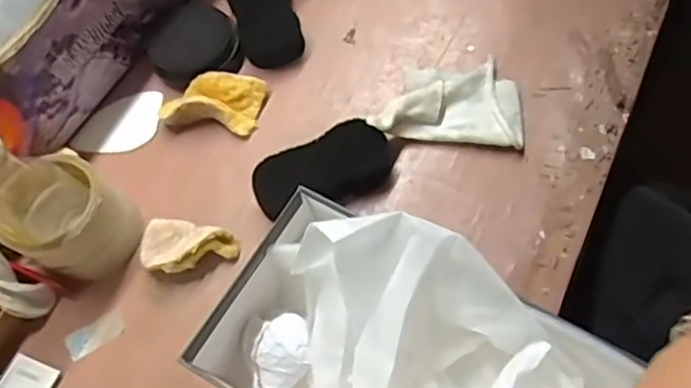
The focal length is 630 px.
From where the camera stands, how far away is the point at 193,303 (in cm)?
57.5

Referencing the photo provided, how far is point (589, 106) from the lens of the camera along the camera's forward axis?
58.8 cm

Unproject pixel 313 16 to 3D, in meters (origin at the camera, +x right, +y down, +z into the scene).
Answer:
(-0.031, -0.190, 0.668)

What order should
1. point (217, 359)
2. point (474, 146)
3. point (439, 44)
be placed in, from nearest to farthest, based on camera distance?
point (217, 359)
point (474, 146)
point (439, 44)

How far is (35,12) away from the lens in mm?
554

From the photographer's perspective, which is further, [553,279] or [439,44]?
[439,44]

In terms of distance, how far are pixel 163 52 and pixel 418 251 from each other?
1.191 feet

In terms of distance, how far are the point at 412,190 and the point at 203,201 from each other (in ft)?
0.66

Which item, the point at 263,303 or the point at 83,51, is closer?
the point at 263,303

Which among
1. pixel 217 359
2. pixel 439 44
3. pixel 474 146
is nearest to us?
pixel 217 359

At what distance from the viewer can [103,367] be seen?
55.6 cm

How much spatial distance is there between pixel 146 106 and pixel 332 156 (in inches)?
8.15

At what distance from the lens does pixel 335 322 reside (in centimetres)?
49.5

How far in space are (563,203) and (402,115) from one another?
171mm

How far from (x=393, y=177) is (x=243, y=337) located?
0.20 m

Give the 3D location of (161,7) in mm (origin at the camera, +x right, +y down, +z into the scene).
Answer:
(-187, -195, 672)

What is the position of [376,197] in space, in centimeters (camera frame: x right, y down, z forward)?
(3.2, 0.3, 59.4)

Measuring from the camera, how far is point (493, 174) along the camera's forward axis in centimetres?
58.1

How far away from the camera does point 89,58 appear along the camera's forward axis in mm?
630

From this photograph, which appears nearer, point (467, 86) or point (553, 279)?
point (553, 279)

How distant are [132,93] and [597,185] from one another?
48.8cm

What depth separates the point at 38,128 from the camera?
2.000 feet

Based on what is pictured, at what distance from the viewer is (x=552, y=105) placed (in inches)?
23.54
